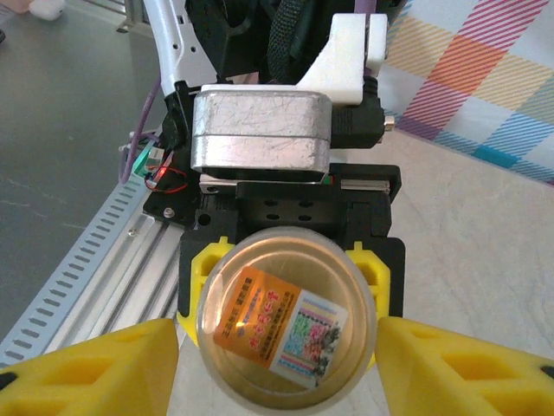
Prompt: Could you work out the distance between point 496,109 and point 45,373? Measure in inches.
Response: 29.9 in

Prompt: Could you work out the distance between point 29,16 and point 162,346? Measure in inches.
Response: 30.0 in

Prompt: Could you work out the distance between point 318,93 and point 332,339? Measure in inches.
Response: 2.6 in

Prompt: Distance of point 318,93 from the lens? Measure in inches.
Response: 3.8 in

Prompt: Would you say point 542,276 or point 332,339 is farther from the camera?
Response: point 542,276

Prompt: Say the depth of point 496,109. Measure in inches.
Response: 24.7 in

